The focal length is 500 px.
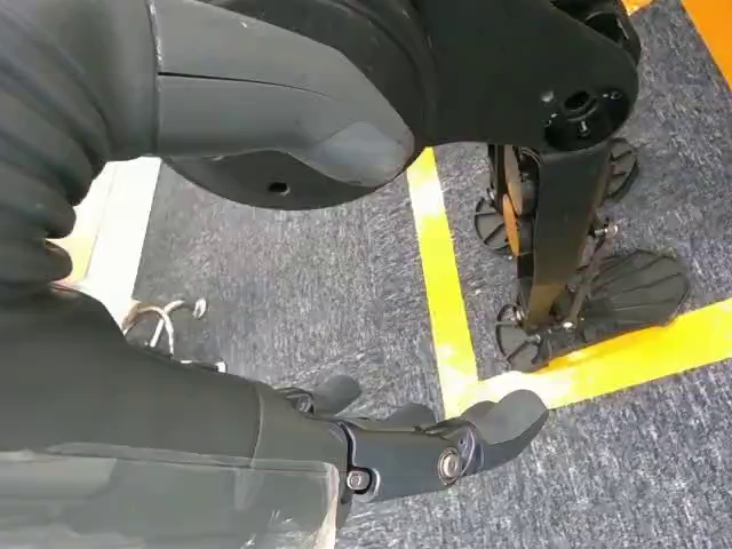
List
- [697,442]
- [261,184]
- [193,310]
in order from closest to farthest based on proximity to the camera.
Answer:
[261,184] → [697,442] → [193,310]

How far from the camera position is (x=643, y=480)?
1.753ft

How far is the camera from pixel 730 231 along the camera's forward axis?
560 millimetres

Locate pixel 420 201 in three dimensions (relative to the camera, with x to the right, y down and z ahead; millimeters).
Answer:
(104, -137, 932)

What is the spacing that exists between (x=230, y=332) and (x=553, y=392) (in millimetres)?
765

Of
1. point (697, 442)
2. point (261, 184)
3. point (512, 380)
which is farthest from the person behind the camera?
point (512, 380)

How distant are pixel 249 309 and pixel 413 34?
3.339 ft

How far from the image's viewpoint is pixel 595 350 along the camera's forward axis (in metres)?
0.622

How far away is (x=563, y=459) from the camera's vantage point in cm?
60.2

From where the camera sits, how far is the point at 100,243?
1.524 meters

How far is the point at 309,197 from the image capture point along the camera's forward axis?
23.8cm

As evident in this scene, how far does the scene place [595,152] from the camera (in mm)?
317

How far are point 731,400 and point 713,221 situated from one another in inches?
8.70

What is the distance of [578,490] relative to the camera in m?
0.577

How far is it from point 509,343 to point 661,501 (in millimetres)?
260

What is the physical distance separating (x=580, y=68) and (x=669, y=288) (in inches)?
17.19

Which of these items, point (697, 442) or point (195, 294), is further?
point (195, 294)

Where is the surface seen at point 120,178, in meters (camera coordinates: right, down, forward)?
(-0.772, -0.303, 1.641)

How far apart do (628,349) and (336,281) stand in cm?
56.8

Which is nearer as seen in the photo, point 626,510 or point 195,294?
point 626,510

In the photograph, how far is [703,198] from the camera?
0.592 m

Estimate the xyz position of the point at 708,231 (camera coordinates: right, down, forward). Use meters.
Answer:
(0.427, -0.054, 0.577)
